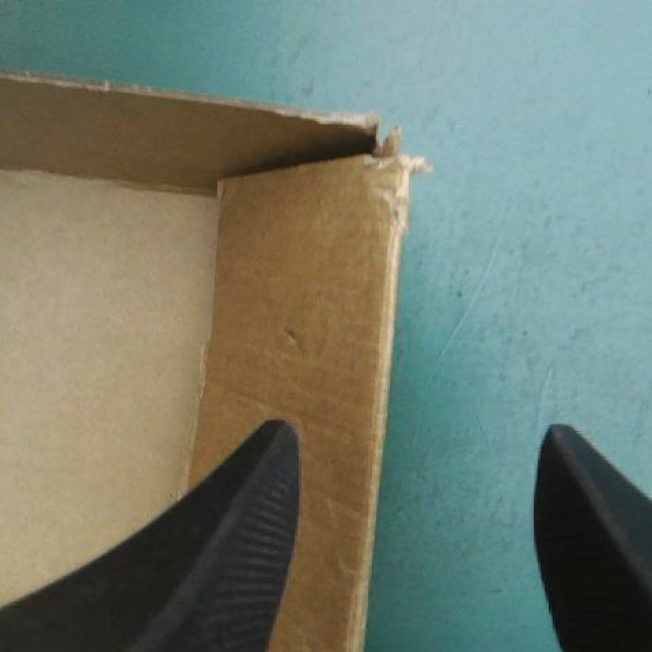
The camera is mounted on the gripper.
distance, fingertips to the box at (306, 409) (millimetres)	77
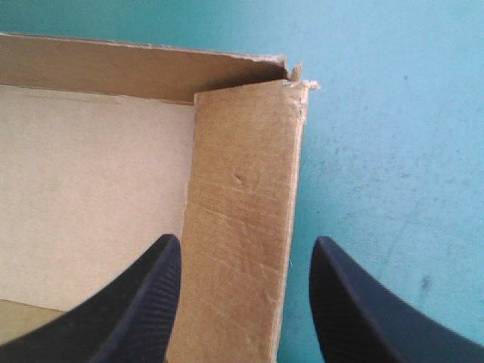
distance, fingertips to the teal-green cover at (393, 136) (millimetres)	194
